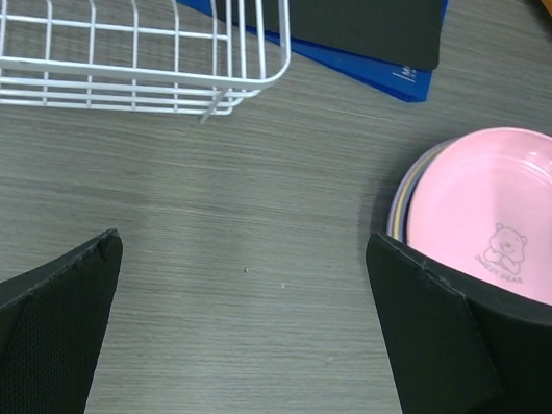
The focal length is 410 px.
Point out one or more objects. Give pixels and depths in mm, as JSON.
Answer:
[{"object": "blue folder", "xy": [398, 72], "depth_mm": 374}]

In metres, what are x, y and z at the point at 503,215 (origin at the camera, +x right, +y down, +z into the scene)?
(0.208, 0.007, 0.382)

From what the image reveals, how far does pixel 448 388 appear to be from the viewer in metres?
0.095

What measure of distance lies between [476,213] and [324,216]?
0.142 m

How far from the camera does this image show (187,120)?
322 mm

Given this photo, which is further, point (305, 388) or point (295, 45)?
point (295, 45)

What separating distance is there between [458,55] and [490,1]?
0.083 metres

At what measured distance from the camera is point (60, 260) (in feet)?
0.372

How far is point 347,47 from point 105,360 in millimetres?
320

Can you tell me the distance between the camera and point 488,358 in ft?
0.260

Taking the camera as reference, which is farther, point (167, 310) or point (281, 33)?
point (167, 310)

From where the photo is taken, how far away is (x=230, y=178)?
0.326 m

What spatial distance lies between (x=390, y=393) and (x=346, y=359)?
0.048 meters

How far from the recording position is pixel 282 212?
335 millimetres

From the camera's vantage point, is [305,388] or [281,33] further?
[305,388]

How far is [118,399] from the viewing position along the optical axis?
281 millimetres

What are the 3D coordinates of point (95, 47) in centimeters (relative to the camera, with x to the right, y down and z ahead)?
(-14.1, -12.5, 30.8)

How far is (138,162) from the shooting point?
30.7cm
